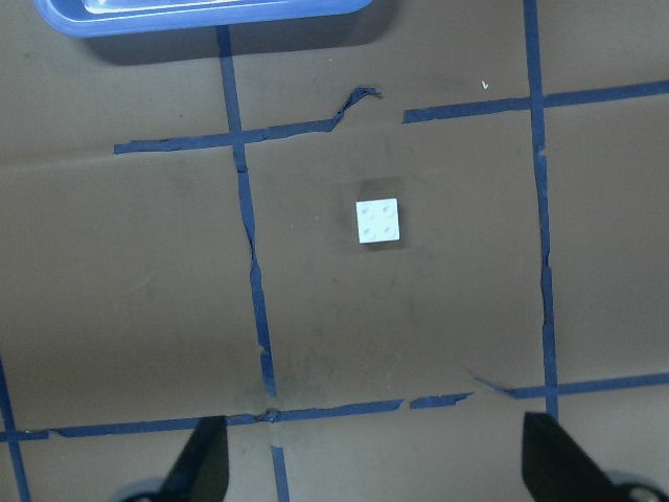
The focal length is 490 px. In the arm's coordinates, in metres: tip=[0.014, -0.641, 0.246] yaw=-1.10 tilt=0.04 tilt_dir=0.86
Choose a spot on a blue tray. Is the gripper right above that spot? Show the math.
Blue tray: pixel (77, 18)
Where the gripper would land: (356, 298)
Gap right in the picture ≈ -0.203 m
Gap up in the picture ≈ 0.220 m
Picture right, in the arm's axes = (cos(yaw), sin(yaw)) = (cos(-1.10), sin(-1.10)) = (0.454, -0.891)
Picture up, in the arm's axes = (-sin(yaw), cos(yaw)) = (0.891, 0.454)
Move = gap right × picture right + gap up × picture up = -0.203 × (0.454, -0.891) + 0.220 × (0.891, 0.454) = (0.104, 0.281) m
Target = tip + move = (0.014, -0.641) + (0.104, 0.281) = (0.118, -0.360) m
Distance to move = √(0.104² + 0.281²) = 0.300 m
Lined up (within 0.02 m)? 0.300 ≥ 0.02, so no
